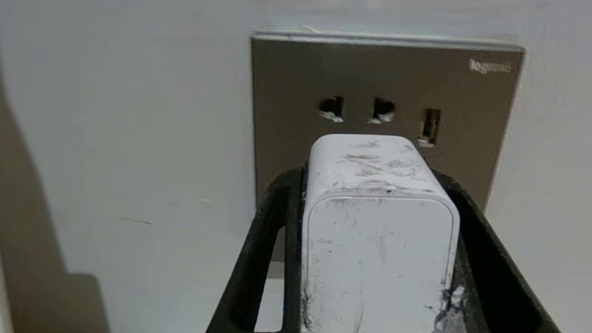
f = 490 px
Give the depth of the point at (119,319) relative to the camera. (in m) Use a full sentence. The camera is separated from the point at (119,319) by 0.225 metres.
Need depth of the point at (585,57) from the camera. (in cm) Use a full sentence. From the viewpoint of this photo, the point at (585,57) is 15.9 centimetres away.
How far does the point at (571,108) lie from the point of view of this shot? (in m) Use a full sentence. From where the picture was taken, the point at (571,108) is about 0.167 metres away.
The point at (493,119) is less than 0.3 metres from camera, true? Yes.
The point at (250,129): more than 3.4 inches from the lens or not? Yes.
